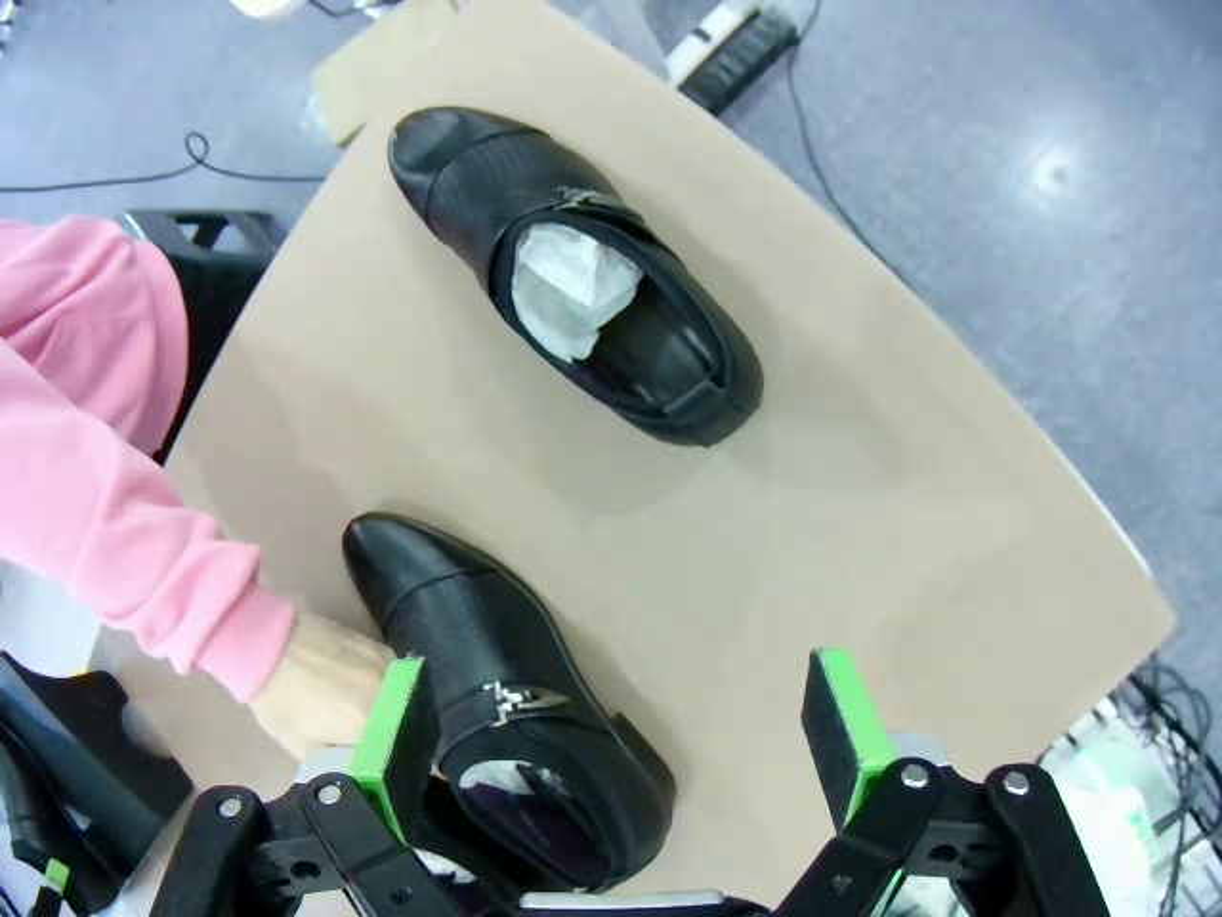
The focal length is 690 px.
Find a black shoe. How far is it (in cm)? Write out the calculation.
Position in the image: (485, 176)
Opposite edges: (512, 326), (636, 215)
Apparent size = sqrt((636 - 512)**2 + (326 - 215)**2) = 166 px
True size ~ 7.7 cm
Distance from the camera = focal length * true size / apparent size = 690 * 7.7 / 166 = 32.0 cm
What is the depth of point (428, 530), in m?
0.421
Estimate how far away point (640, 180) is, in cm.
36.7
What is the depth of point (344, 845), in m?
0.079
